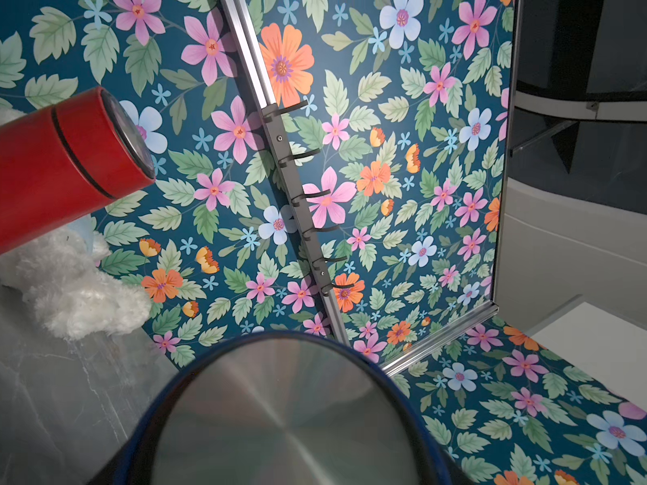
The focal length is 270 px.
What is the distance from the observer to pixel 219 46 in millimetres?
407

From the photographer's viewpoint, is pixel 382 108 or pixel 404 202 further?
pixel 404 202

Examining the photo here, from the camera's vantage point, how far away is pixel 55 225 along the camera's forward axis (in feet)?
0.549

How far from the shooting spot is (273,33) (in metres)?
0.429

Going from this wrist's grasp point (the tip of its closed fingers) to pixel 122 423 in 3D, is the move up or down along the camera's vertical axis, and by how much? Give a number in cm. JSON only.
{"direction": "down", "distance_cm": 17.9}

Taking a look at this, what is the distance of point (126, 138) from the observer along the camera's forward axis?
0.160 meters

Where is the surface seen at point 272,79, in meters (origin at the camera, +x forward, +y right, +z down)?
(0.453, -0.089, -0.258)

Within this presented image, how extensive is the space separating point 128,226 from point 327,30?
469 mm

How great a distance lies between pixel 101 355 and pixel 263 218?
0.338m

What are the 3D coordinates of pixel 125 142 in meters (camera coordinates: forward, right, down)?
(0.159, -0.128, -0.060)

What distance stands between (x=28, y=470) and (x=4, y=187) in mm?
238

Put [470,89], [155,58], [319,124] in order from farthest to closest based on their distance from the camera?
[470,89], [319,124], [155,58]

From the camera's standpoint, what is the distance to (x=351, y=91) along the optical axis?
20.35 inches

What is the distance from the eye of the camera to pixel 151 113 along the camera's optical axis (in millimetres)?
398

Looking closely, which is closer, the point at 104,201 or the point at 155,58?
the point at 104,201

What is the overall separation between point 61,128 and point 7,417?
249 millimetres

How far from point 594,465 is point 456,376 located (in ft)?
0.930

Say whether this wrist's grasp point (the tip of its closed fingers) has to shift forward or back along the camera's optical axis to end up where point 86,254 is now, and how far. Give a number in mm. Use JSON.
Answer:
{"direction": "forward", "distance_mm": 154}

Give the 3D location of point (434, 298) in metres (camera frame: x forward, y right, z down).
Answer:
(0.871, 0.327, 0.159)

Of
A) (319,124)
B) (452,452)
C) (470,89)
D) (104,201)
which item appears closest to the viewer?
(452,452)

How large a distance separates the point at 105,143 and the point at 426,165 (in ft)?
2.076

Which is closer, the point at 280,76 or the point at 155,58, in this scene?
the point at 155,58

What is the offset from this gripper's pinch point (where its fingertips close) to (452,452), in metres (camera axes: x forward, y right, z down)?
(-0.025, 0.043, -0.004)

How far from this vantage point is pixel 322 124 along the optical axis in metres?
0.518

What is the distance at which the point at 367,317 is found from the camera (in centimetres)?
78.1

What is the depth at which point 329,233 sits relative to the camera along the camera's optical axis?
2.029 feet

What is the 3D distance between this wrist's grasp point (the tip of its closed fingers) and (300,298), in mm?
581
